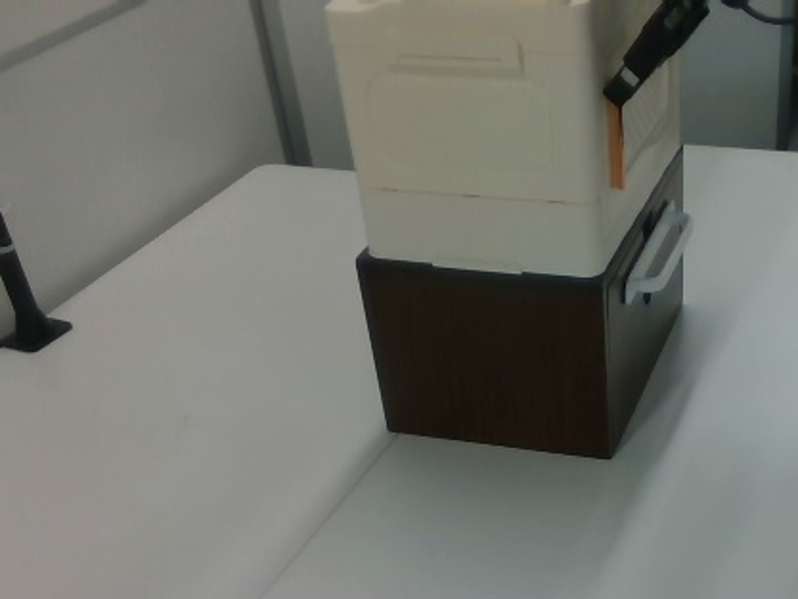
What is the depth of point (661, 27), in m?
0.949
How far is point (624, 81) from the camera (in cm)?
101.6
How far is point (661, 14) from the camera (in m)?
0.944
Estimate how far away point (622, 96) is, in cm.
103.0
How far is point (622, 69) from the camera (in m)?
1.019
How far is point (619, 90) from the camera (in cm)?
102.4
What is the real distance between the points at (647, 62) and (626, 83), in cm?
3.4
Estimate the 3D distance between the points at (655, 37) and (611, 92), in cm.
7.8
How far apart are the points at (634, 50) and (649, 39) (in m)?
0.021
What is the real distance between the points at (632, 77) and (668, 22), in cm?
7.5
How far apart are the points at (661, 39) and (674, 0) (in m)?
0.034
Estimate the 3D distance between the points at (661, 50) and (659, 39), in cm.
1.0
